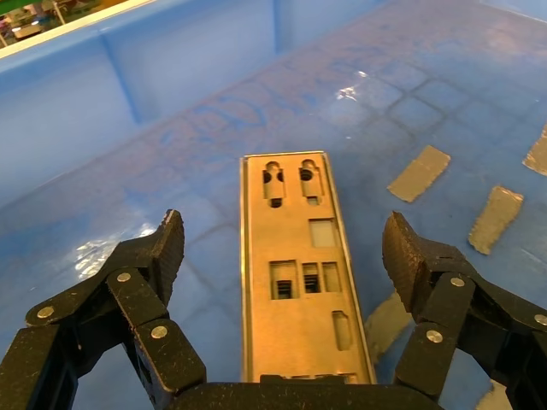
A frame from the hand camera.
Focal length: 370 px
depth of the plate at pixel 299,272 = 15.4 cm
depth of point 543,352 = 9.1 cm
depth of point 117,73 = 22.2 cm
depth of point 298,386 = 7.2 cm
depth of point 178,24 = 23.1 cm
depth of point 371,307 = 17.0 cm
